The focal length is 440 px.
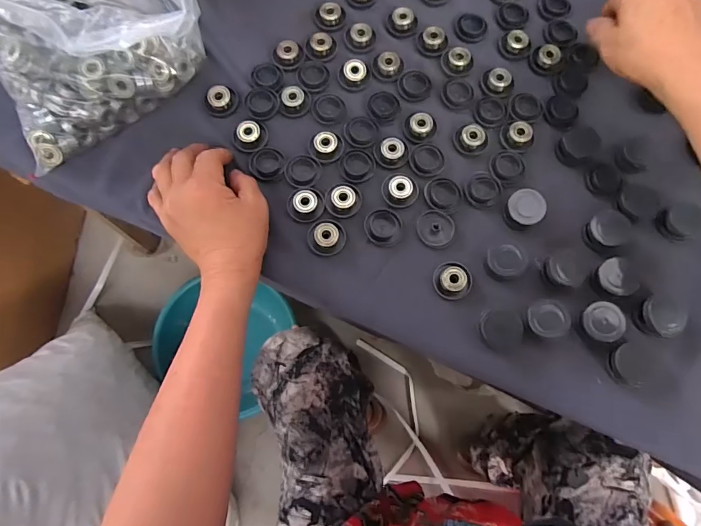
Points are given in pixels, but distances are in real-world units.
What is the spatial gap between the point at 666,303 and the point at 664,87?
17.4cm

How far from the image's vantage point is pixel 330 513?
1.345 feet

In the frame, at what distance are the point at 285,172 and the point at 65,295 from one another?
696 millimetres

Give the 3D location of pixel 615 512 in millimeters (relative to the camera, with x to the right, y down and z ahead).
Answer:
(250, 236, 404)

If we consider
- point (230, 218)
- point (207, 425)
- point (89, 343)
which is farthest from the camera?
point (89, 343)

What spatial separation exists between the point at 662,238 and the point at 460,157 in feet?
0.644

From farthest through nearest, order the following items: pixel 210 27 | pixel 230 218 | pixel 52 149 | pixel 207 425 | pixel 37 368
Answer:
1. pixel 37 368
2. pixel 210 27
3. pixel 52 149
4. pixel 230 218
5. pixel 207 425

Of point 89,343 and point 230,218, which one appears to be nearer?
point 230,218

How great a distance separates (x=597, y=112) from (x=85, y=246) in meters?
0.904

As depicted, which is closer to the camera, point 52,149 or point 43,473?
point 52,149

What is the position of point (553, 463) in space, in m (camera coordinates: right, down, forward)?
(0.213, 0.212, 0.451)

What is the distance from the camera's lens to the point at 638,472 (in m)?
0.415

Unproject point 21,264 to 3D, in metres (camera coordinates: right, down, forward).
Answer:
(-0.567, 0.004, 0.735)

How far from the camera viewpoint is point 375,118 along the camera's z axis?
1.422 ft

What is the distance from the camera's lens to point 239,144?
1.379 ft

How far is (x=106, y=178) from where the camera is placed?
40.5 cm

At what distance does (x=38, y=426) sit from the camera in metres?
0.502

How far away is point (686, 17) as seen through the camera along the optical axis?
352mm

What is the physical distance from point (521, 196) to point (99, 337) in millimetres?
667

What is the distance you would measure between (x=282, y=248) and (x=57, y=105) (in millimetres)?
233

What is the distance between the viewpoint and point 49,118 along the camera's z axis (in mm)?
386

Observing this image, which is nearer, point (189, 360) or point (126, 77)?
point (189, 360)

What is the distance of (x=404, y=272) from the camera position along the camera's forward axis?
15.43 inches
